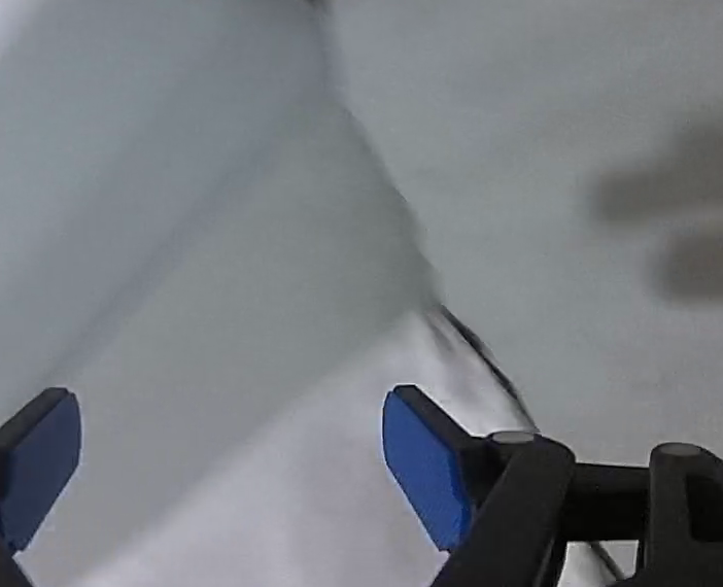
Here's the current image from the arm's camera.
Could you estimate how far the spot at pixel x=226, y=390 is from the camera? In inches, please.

19.7in

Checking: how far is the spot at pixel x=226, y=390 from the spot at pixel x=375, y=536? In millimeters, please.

197mm

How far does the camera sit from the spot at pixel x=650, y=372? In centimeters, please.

24.1cm

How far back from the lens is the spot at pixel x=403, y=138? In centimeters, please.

44.6cm

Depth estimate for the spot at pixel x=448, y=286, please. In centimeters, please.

38.6cm

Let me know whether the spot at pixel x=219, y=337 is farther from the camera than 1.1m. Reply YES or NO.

NO

